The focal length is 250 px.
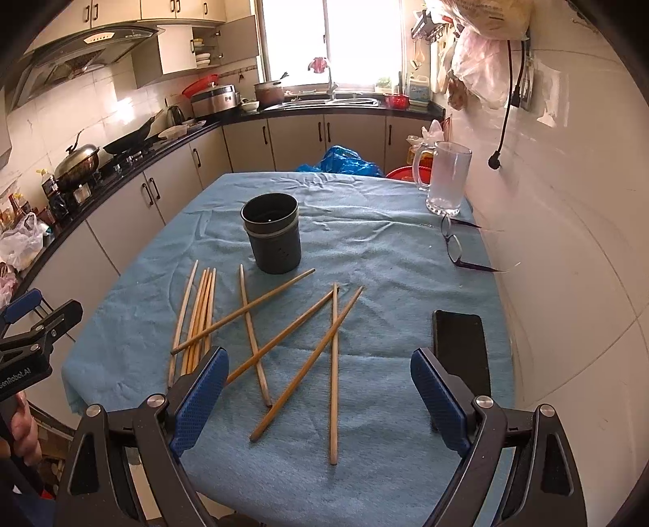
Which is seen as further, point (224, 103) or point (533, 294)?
point (224, 103)

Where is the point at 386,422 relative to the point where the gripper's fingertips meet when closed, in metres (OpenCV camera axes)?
(0.069, 0.113, 0.096)

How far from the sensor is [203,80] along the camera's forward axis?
130.5 centimetres

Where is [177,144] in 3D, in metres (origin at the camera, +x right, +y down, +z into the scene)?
(-0.800, -0.759, 1.079)

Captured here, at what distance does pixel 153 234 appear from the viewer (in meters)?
1.074

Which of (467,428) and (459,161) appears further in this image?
(459,161)

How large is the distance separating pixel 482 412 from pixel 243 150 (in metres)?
1.848

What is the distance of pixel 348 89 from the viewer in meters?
1.525

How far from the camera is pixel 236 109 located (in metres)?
1.431

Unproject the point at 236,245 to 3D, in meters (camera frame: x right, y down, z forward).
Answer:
(-0.155, -0.064, 0.441)

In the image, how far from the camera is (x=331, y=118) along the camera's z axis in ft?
4.149

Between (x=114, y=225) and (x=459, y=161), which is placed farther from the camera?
(x=114, y=225)

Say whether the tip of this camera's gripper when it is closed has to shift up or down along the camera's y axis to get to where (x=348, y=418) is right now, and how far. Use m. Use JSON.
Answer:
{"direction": "down", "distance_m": 0.109}

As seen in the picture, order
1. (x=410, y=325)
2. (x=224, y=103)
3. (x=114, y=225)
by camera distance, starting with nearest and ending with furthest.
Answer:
1. (x=410, y=325)
2. (x=114, y=225)
3. (x=224, y=103)

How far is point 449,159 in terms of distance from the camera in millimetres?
399

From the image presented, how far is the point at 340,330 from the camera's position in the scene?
0.311 metres

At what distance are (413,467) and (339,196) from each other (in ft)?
1.715

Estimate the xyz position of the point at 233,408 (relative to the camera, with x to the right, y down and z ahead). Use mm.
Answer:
(-97, 145, 242)

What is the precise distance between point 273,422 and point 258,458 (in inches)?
1.78

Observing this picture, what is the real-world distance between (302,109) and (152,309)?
1.424m

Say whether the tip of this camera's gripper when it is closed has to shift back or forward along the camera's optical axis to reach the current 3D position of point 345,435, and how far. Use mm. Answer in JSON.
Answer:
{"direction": "forward", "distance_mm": 90}

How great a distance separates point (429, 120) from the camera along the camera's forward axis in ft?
3.640

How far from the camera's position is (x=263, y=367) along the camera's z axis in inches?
11.00

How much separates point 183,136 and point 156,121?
21.15 inches

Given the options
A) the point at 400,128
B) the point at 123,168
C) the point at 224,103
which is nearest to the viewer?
the point at 123,168

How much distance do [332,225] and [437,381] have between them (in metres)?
0.407

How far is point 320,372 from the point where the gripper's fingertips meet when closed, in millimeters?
159
